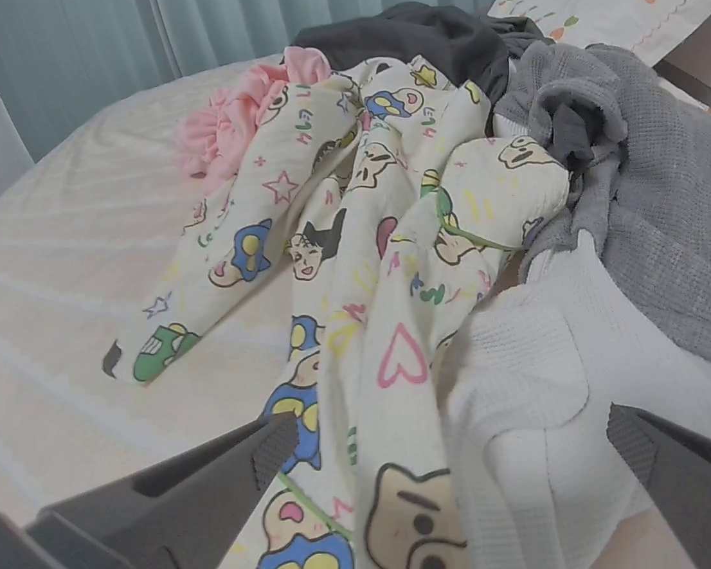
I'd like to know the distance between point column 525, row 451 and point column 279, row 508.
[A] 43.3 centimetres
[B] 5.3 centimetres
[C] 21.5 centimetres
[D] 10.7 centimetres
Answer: D
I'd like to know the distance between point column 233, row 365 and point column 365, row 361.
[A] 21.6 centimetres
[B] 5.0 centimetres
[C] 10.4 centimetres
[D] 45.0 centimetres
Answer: C
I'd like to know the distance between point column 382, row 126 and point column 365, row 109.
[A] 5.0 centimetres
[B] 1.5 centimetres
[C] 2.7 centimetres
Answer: A
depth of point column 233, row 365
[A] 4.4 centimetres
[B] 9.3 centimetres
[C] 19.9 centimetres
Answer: C
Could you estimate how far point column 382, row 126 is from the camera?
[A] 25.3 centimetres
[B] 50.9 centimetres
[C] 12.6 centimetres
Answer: A
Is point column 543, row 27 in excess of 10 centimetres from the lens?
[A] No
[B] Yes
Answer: B
